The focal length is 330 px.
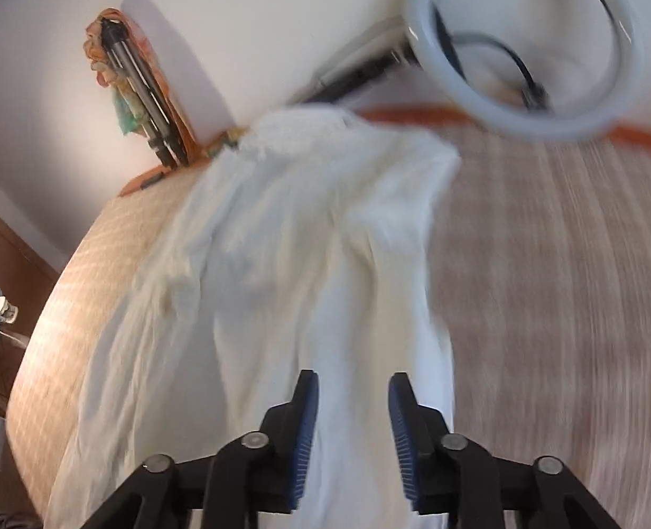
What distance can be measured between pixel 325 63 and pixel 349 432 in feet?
1.413

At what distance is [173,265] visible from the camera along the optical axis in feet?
0.974

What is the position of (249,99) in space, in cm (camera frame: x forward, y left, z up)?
(47.1, 12.5, 26.7)

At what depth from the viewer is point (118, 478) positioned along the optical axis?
0.164 meters

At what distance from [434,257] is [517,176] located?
0.113 metres

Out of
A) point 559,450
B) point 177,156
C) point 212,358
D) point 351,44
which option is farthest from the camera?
point 177,156

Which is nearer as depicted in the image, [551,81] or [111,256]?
[551,81]

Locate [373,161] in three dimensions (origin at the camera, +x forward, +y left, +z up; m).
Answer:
(0.287, -0.043, 0.095)

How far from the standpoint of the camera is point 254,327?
0.218 m

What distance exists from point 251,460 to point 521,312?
0.168 metres

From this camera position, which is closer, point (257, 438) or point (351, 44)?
point (257, 438)

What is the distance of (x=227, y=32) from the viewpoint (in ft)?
1.240

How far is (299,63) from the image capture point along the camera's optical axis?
0.397m

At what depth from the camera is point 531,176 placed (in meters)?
0.226

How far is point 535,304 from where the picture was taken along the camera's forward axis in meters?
0.166

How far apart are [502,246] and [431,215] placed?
0.189ft

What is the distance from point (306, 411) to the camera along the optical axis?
8.9 centimetres

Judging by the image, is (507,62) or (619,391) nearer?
(619,391)

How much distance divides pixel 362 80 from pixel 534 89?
0.204 metres

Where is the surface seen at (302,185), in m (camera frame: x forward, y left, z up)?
(0.299, 0.022, 0.074)

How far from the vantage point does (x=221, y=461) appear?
6.4 centimetres

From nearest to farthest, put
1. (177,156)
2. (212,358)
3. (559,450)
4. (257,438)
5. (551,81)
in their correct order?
(257,438)
(559,450)
(212,358)
(551,81)
(177,156)

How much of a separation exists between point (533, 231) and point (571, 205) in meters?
0.049
